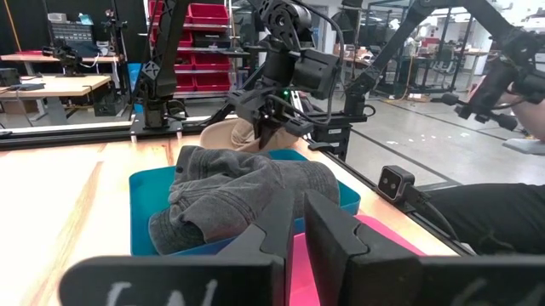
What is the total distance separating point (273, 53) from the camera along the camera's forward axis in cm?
47.3

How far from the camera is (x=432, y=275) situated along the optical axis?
0.114 ft

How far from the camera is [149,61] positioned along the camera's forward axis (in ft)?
2.13

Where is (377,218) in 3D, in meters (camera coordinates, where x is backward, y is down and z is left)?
(-0.429, 0.100, -0.160)

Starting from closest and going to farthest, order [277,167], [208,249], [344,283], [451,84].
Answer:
[344,283]
[208,249]
[277,167]
[451,84]

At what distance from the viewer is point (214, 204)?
0.28 meters

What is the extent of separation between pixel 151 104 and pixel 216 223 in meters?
0.54

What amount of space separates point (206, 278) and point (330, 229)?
4.5cm

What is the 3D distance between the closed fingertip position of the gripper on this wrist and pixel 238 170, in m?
0.25

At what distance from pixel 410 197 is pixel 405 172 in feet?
0.14

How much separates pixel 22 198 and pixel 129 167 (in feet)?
0.57

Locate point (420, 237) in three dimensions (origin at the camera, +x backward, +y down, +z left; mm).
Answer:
(-391, 118, -207)

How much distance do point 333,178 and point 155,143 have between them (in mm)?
520

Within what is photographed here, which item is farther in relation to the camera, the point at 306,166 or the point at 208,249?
the point at 306,166

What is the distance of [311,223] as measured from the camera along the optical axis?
0.09 m

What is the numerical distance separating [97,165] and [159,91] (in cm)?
21.7

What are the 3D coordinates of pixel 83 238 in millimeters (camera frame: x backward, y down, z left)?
(-369, 113, 260)

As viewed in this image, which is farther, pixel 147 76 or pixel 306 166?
pixel 147 76

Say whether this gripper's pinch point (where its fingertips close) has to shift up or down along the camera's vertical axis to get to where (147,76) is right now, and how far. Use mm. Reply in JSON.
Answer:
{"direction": "up", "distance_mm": 207}

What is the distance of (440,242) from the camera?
1.247 feet

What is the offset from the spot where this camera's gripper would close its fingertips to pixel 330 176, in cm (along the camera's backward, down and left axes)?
(-26.9, 1.0, -6.6)

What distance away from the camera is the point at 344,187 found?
0.38m

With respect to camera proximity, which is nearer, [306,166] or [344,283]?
[344,283]

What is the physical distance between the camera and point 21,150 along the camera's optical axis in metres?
0.65

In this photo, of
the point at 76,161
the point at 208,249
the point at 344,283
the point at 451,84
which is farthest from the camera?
the point at 451,84

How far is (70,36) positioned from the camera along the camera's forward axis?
3.38 meters

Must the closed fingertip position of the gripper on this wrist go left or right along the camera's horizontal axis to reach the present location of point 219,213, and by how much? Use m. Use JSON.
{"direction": "left", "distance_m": 0.064}
